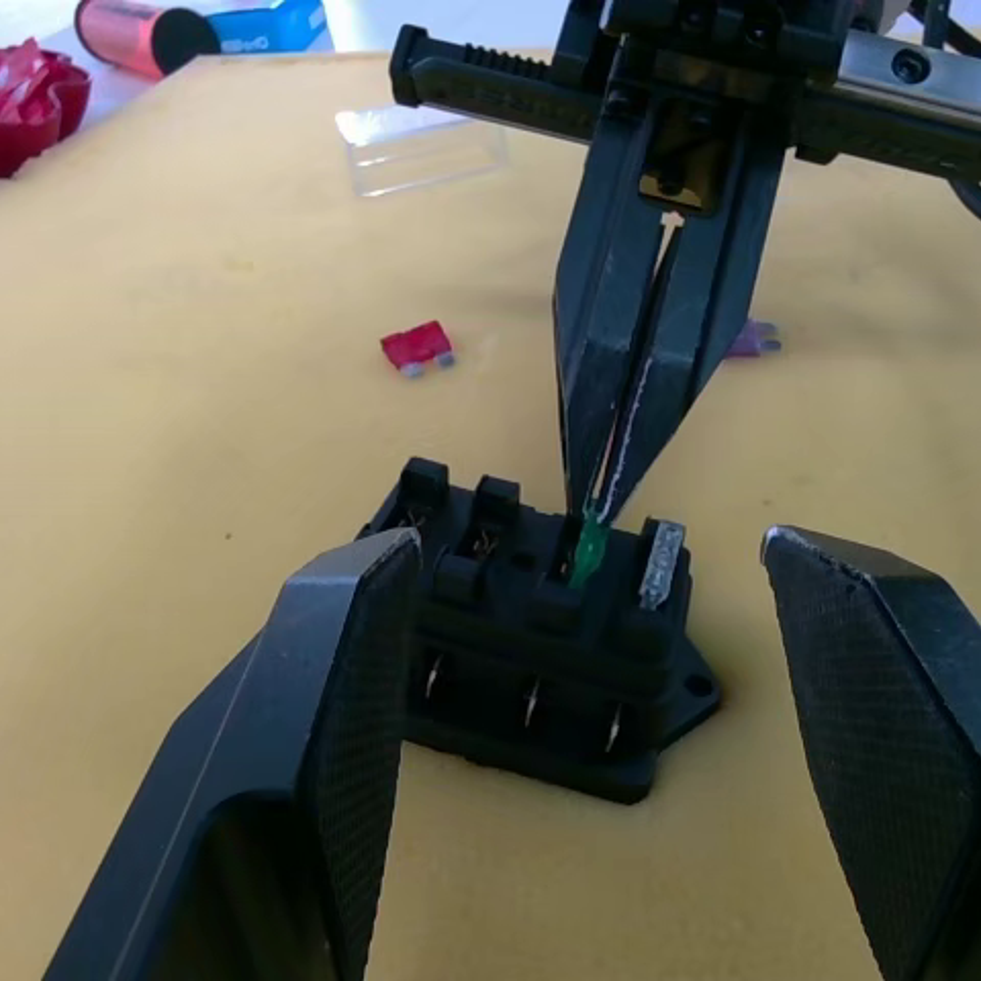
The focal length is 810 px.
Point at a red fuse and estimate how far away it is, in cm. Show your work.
Pixel: (422, 346)
Edges: (390, 360), (449, 341)
Size in pixels = sqrt((449 - 390)**2 + (360 - 341)**2) = 62 px
Actual size ~ 1.8 cm
Distance = focal length * actual size / size in pixels = 810 * 1.8 / 62 = 23.5 cm
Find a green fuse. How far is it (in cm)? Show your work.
Pixel: (589, 552)
Edges: (579, 587), (598, 524)
Size in pixels = sqrt((598 - 579)**2 + (587 - 524)**2) = 66 px
Actual size ~ 1.1 cm
Distance = focal length * actual size / size in pixels = 810 * 1.1 / 66 = 13.5 cm
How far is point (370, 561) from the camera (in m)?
0.081
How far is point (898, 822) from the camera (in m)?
0.066
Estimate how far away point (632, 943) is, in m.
0.119
